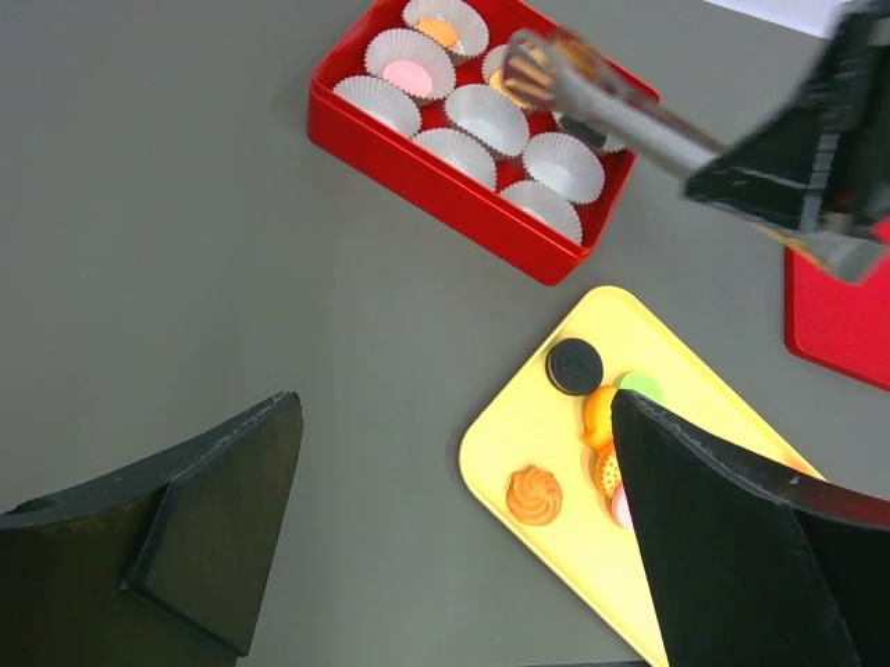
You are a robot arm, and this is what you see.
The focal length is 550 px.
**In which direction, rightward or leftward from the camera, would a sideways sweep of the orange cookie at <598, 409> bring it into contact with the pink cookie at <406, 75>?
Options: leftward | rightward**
leftward

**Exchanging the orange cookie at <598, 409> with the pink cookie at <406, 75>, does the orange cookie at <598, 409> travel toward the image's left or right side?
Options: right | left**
left

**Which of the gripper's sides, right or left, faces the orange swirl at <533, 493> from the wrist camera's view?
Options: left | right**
right

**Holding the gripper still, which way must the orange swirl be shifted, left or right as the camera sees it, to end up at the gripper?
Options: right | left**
left

